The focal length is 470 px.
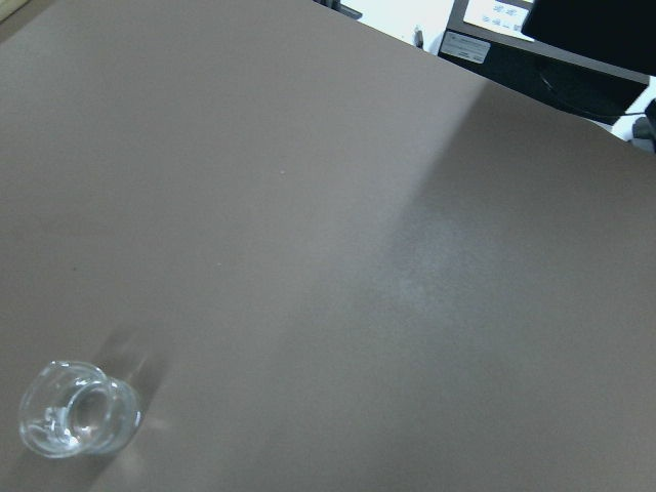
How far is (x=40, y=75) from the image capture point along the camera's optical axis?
424 millimetres

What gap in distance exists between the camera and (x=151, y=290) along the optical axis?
0.347m

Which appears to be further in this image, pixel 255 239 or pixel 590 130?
pixel 590 130

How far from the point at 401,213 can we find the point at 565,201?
0.141 metres

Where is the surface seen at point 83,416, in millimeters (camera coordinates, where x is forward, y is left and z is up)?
(308, 160, -112)

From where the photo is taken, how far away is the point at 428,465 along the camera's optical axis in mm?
308

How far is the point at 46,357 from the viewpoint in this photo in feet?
1.062

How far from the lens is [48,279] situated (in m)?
0.347

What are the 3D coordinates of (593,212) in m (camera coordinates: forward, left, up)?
(0.395, -0.221, 0.026)

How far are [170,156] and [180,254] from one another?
9.1 centimetres

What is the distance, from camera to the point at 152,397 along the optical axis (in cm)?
31.7

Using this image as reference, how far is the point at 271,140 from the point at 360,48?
13.7 centimetres

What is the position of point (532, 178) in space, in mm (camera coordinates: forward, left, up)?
(406, -174, 56)

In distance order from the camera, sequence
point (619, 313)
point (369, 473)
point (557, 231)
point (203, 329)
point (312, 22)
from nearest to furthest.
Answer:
point (369, 473) < point (203, 329) < point (619, 313) < point (557, 231) < point (312, 22)

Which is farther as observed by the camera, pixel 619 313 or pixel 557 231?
pixel 557 231

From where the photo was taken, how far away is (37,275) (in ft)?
1.139

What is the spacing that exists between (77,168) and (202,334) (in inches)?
7.01

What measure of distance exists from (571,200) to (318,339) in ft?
0.801

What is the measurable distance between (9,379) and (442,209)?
1.106 feet

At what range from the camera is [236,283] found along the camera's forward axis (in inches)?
13.88

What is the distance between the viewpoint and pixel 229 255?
14.24 inches

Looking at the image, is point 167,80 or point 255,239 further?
point 167,80

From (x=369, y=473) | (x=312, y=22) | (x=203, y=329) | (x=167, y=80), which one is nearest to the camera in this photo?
(x=369, y=473)
